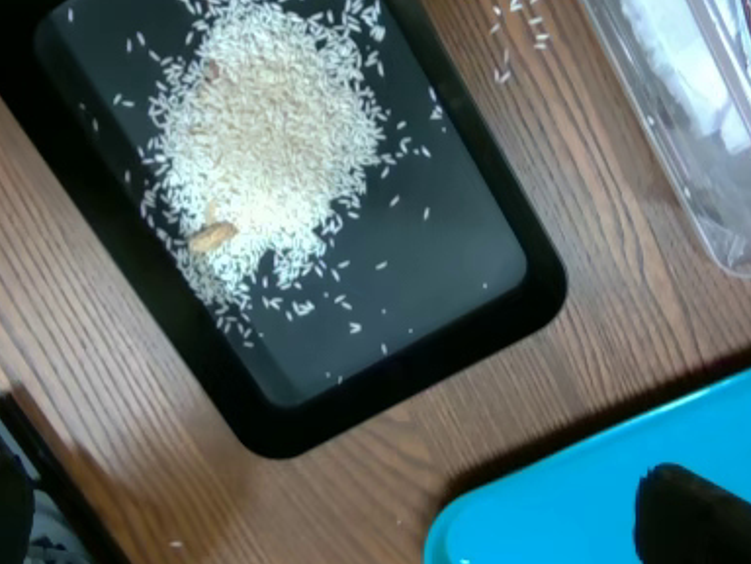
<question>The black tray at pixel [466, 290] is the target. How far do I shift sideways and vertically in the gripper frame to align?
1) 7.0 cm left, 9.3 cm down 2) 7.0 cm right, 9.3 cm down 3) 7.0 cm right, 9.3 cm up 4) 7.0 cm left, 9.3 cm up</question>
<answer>2)</answer>
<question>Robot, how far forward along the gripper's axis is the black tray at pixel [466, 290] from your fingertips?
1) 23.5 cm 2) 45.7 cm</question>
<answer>1)</answer>
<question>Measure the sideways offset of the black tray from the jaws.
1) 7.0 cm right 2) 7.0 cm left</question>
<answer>1)</answer>
